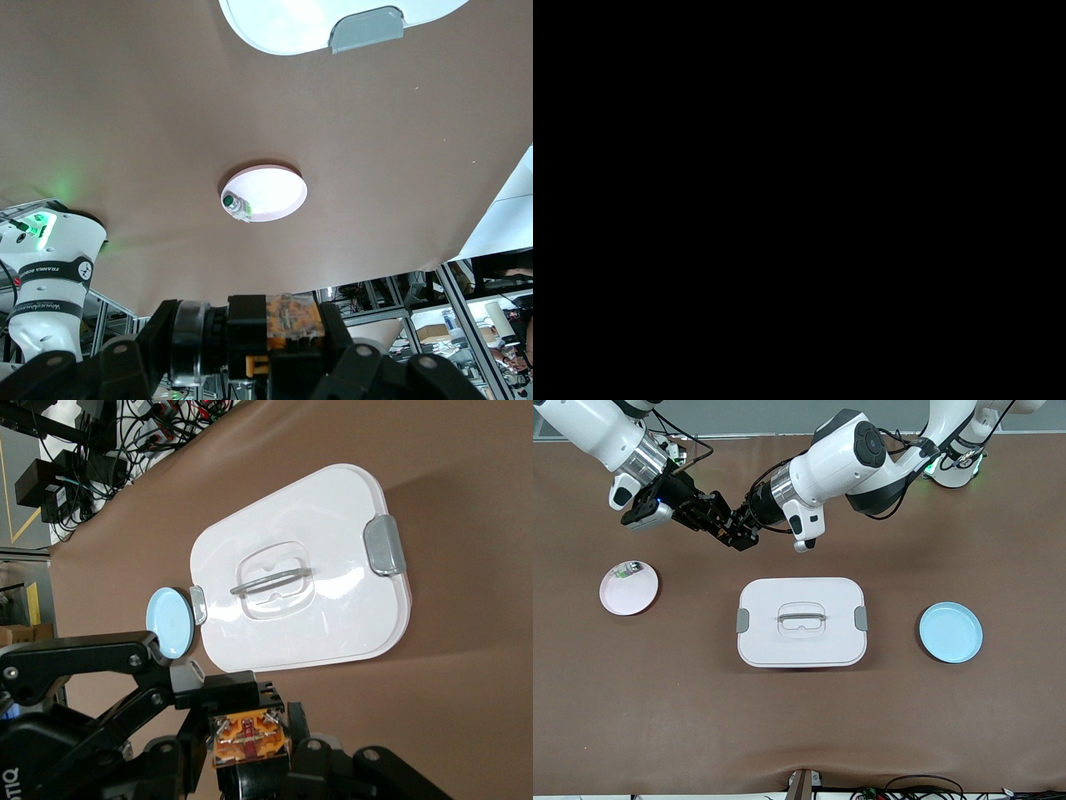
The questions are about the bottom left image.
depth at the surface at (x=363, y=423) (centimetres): 51
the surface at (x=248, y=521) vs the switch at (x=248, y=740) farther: surface at (x=248, y=521)
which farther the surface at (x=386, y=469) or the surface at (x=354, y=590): surface at (x=386, y=469)
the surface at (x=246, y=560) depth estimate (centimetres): 47
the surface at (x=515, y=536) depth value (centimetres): 40
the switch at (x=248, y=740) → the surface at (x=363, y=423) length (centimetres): 54
